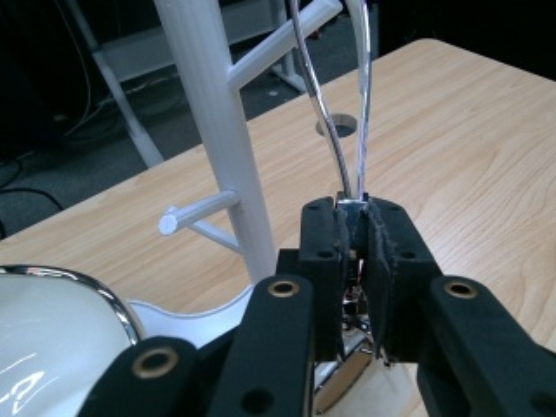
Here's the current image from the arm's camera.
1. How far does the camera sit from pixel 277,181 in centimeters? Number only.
38.1
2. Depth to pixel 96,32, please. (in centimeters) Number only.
140.6
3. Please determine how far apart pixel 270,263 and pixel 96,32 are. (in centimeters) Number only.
150.4
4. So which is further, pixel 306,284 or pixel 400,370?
pixel 400,370
